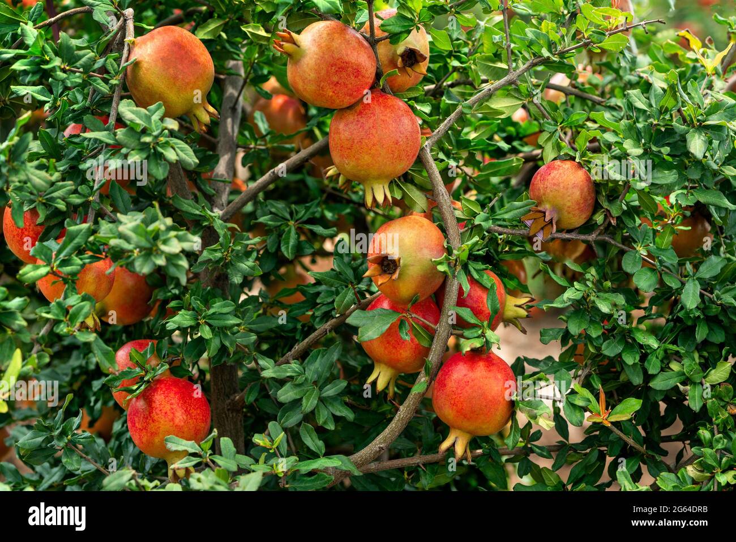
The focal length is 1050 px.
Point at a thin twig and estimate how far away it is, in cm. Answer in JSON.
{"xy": [272, 178], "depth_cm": 114.5}
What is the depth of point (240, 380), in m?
1.137
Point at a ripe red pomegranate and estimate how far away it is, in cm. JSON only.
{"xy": [374, 143], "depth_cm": 94.7}
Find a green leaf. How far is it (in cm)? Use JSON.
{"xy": [372, 323], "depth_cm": 96.4}
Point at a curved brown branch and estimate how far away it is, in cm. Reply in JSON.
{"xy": [436, 341], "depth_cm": 97.0}
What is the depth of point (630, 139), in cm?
101.0
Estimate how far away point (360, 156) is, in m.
0.957
